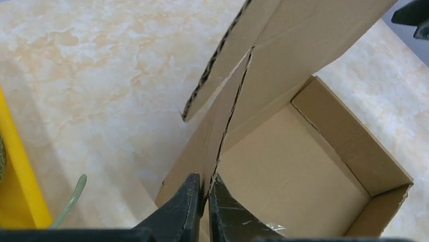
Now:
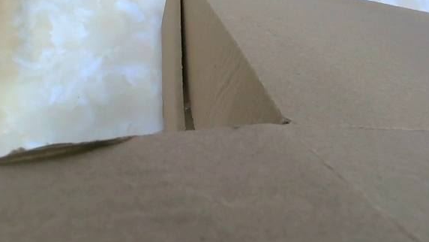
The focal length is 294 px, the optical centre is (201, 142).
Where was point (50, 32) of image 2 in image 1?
[99, 216]
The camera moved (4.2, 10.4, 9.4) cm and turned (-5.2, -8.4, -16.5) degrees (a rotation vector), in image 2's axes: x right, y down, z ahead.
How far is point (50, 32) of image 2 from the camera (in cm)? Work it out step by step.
Match in image 1: (99, 216)
Lens distortion: small
With the camera's turn undone = (99, 216) rotated by (5.2, 8.4, 16.5) degrees = (134, 162)
Parallax in y = 162 - 32 = 130 px
Pixels from centre = 162 - 142 = 20 px
Depth = (focal length * move down - pixels from centre * move ahead) / parallax = (294 * 10.4 - 20 * 9.4) / 130 = (3057.6 - 188) / 130 = 2869.6 / 130 = 22.1 cm
